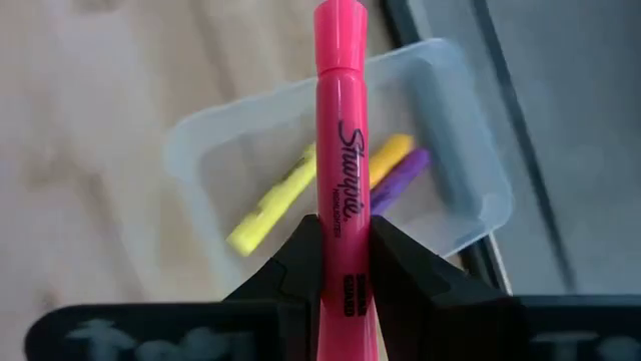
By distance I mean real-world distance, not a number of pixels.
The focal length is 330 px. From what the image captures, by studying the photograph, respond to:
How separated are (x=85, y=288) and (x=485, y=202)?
0.897 feet

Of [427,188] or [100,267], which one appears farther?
[427,188]

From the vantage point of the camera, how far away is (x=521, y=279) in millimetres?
316

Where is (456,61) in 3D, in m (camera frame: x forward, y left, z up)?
(0.215, -0.090, 0.079)

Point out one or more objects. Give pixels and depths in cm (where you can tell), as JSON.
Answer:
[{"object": "yellow highlighter", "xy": [271, 205], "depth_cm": 22.1}, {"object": "small rectangular clear plastic bin", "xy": [461, 150]}]

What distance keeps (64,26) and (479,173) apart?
29.1 cm

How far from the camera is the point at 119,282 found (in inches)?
7.91

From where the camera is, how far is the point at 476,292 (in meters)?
0.060

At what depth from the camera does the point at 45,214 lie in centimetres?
19.1

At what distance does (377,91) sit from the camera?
10.24 inches

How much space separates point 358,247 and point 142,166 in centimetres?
17.2

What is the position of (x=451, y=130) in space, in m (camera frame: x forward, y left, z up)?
(0.247, -0.099, 0.038)

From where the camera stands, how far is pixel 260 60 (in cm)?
23.6

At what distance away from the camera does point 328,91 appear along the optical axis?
0.100 meters

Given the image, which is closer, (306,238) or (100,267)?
(306,238)

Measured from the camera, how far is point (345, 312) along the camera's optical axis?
0.296ft

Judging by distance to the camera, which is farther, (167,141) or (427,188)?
(427,188)

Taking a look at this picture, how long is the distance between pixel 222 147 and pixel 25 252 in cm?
12.7
